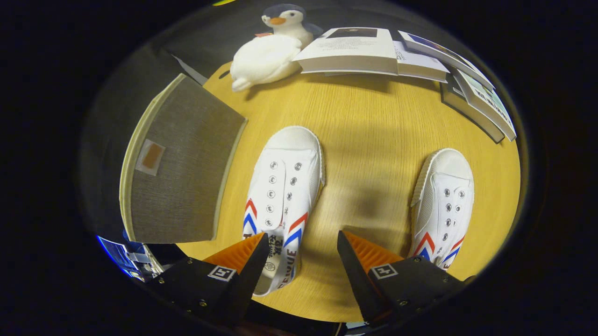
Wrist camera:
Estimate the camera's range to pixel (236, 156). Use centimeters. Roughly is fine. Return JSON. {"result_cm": 26}
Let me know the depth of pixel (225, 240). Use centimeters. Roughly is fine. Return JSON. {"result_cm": 22}
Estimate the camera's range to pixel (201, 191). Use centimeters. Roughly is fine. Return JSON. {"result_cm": 20}
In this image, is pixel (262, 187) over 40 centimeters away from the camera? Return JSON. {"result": false}
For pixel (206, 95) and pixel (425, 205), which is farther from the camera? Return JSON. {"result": "pixel (206, 95)"}
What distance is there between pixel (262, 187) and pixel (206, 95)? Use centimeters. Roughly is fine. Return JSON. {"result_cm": 18}
